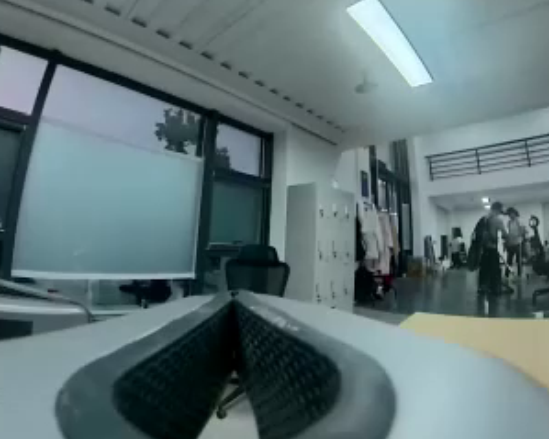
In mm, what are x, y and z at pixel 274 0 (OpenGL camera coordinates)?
(40, 1489, -1544)

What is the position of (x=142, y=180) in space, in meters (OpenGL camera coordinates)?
(-1.156, 0.308, -2.252)

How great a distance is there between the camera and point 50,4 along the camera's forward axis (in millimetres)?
1196

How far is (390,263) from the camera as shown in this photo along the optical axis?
438.9 centimetres

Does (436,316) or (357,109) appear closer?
(436,316)

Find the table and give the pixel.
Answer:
[515,353]

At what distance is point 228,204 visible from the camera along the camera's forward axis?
9.832ft

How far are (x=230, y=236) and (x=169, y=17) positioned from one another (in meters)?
2.21

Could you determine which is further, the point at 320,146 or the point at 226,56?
the point at 320,146

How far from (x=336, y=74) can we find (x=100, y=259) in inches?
108.79

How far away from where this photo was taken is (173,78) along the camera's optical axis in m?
2.12

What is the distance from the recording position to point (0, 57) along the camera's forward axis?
125.7cm

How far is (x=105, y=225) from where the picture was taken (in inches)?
80.23

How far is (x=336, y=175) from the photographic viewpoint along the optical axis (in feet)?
13.38

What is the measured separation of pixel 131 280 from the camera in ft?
7.35

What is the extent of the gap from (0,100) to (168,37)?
1453 millimetres

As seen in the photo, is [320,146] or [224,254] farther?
[320,146]

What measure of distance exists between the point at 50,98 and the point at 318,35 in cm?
224.7
